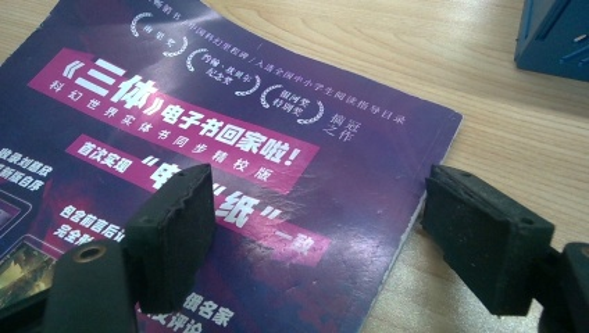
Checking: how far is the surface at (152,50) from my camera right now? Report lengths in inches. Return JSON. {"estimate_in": 5.6}
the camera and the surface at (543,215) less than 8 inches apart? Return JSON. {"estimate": true}
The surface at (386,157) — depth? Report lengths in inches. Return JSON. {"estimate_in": 4.2}
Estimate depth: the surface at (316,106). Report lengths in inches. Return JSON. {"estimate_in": 4.8}
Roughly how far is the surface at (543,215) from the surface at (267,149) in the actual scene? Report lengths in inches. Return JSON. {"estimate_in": 3.8}
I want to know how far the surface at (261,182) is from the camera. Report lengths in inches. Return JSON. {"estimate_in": 4.2}
